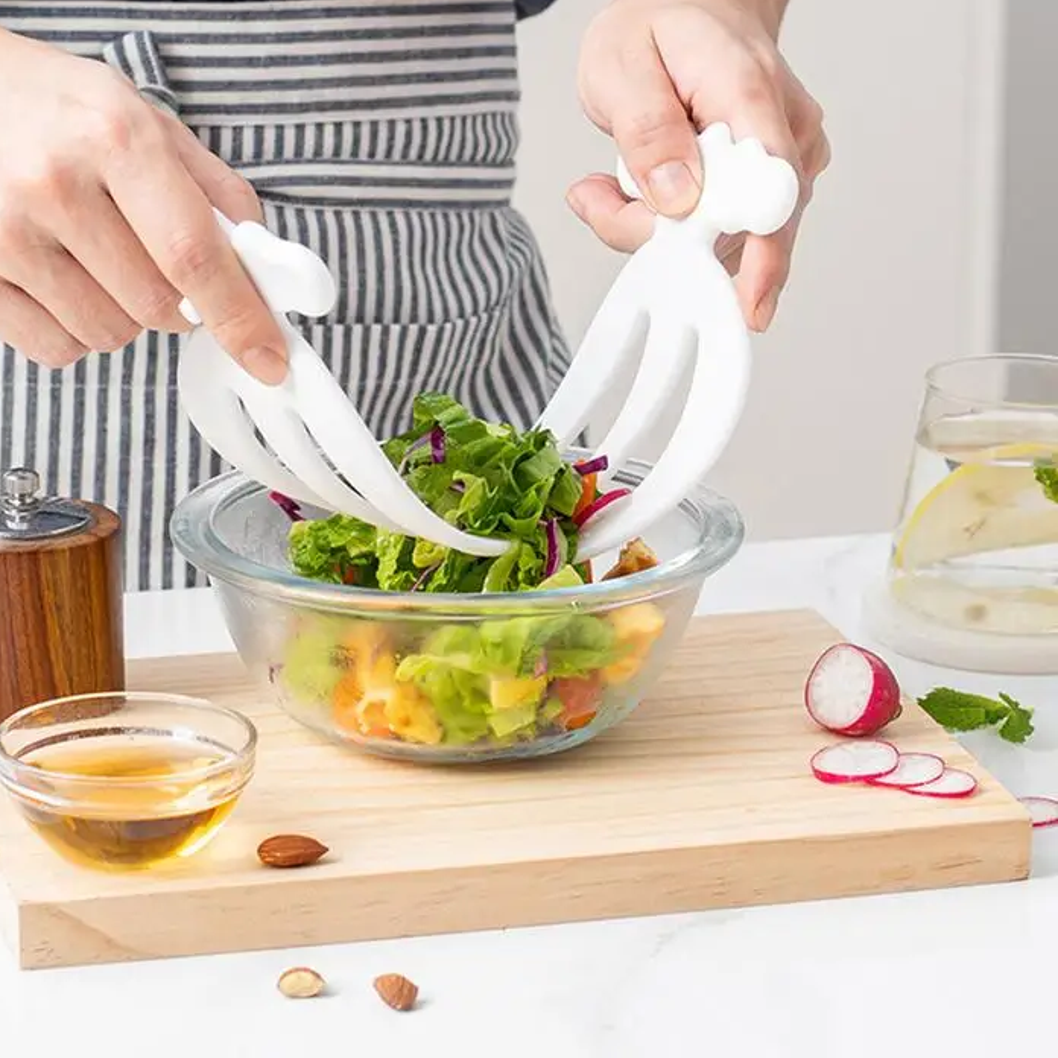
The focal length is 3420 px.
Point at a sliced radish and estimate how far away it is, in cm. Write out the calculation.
Pixel: (852, 692)
Endpoints: (812, 669), (897, 716)
Span in pixels = √((897 − 812)² + (716 − 669)²) = 97 px
Physical span ≈ 3.3 cm
Distance from the camera = focal length × physical span ÷ span in pixels = 3420 × 3.3 ÷ 97 = 116.4 cm
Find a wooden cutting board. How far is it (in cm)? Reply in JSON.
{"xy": [502, 826], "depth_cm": 108.9}
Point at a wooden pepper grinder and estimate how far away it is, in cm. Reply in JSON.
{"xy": [12, 596], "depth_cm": 115.3}
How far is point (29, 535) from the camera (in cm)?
115.8
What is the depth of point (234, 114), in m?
1.39
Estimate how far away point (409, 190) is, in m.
1.43
